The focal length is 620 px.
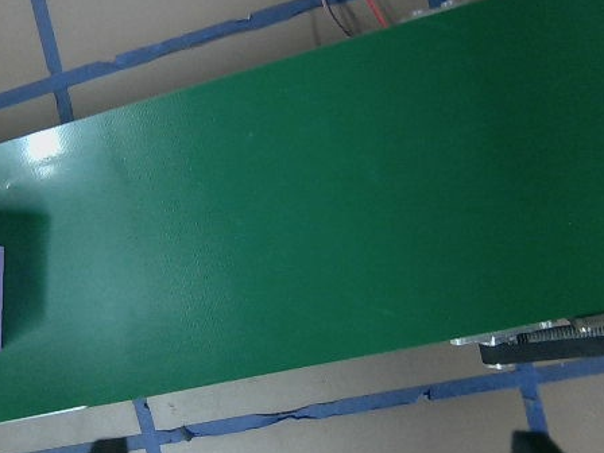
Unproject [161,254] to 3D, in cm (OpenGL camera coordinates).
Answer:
(-7.3, -1.4, -32.2)

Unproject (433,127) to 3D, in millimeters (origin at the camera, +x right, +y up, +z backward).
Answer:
(62, 47, -298)

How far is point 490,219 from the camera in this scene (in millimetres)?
299

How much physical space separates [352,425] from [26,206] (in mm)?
234

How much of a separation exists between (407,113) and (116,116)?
0.148m

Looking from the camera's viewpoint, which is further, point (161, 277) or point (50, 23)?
point (50, 23)

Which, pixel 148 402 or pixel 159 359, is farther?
pixel 148 402

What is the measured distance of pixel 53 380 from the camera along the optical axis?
336mm

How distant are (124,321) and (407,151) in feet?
0.559

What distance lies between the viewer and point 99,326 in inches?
12.98

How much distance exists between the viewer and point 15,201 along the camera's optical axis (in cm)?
33.1

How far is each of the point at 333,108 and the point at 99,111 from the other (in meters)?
0.178

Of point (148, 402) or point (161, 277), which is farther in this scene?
point (148, 402)

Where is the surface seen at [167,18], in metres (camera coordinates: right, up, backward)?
(-0.085, 0.131, -0.389)

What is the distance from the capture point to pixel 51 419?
1.390 ft

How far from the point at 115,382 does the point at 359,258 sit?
14.7cm

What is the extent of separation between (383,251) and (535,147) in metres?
0.085

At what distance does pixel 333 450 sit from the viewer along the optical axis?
0.396m

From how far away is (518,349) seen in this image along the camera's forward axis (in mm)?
327

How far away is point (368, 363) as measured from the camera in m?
0.387

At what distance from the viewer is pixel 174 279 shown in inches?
12.67
